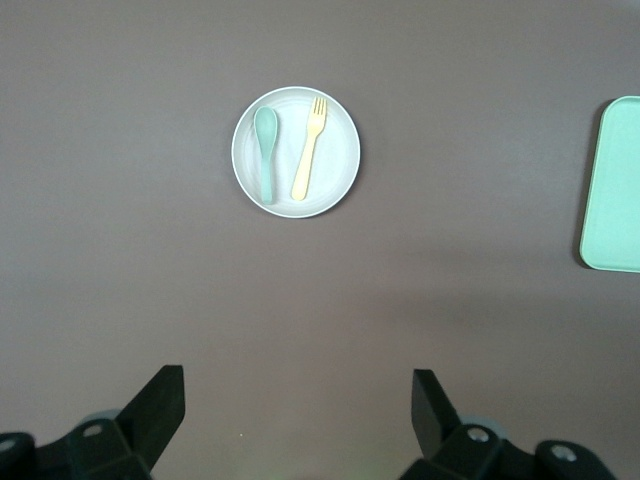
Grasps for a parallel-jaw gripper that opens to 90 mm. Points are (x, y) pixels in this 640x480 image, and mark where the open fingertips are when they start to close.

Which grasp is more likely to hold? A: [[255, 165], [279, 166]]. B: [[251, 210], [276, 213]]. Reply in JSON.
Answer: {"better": "A", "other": "finger_hits_object"}

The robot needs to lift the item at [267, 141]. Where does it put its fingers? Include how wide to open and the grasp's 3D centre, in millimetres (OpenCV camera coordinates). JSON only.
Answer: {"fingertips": [[288, 172], [319, 169]], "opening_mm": 51, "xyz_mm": [-31, -117, 622]}

